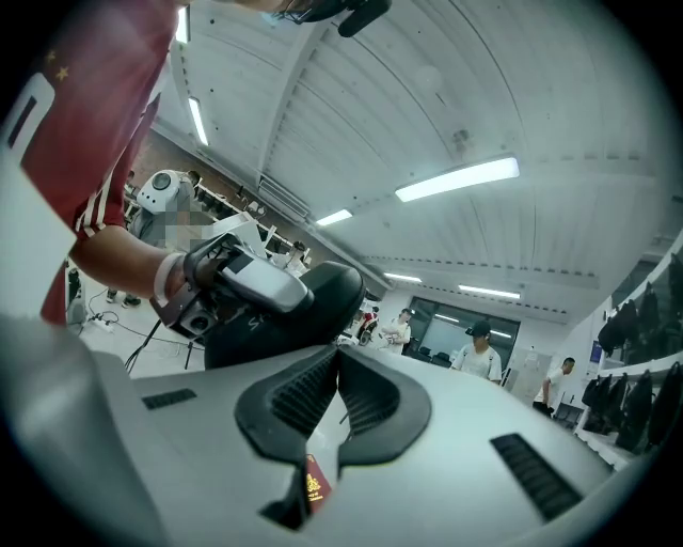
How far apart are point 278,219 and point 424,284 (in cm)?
476.2

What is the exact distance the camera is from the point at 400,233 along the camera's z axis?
2.985 m

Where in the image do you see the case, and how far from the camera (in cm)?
[315,305], 10.4 cm

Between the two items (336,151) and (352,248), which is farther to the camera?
(352,248)

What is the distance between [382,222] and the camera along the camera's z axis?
2959 mm

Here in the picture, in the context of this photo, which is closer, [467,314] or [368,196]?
[368,196]

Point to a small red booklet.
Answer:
[313, 490]

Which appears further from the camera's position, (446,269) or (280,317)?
(446,269)

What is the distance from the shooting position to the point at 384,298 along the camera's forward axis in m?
5.277

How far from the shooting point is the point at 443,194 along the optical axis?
1689 millimetres

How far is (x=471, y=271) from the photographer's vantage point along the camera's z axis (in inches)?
100.91

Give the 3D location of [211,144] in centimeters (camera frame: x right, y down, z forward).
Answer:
(-303.6, -288.8, 260.5)

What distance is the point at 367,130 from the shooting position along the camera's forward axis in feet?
4.648

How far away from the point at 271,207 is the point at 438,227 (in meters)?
3.932

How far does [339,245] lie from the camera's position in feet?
15.852

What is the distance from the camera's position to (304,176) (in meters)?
2.719

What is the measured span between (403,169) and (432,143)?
0.488 m

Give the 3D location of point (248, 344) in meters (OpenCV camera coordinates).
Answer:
(-0.060, 0.050, 0.090)

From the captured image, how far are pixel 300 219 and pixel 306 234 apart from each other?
0.604 metres
